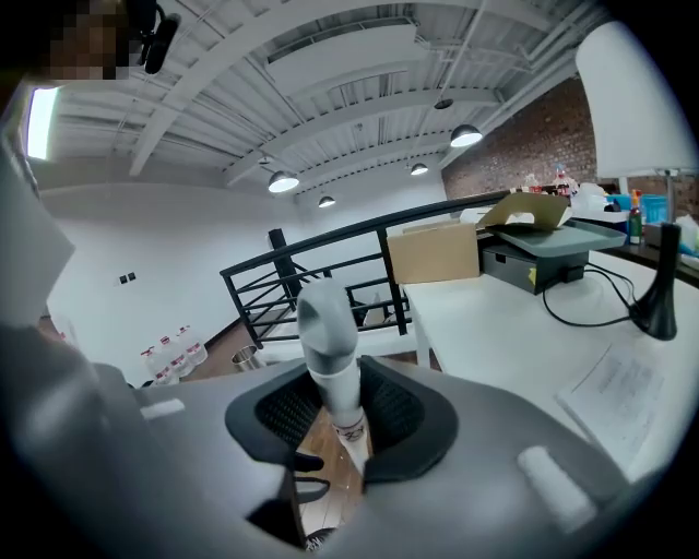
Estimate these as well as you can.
the spot at pixel x=212, y=193 z distance from camera: 2.44 metres
distance camera to the spot at pixel x=416, y=185: 5.28 metres
far object the spot at pixel x=477, y=380 vs the spot at pixel x=316, y=204: the spot at pixel x=316, y=204
viewer distance to the spot at pixel x=270, y=223: 4.22 metres
the spot at pixel x=379, y=254 depth (from camera): 1.06 metres
range the spot at pixel x=212, y=193 to the spot at pixel x=316, y=204: 3.99 metres
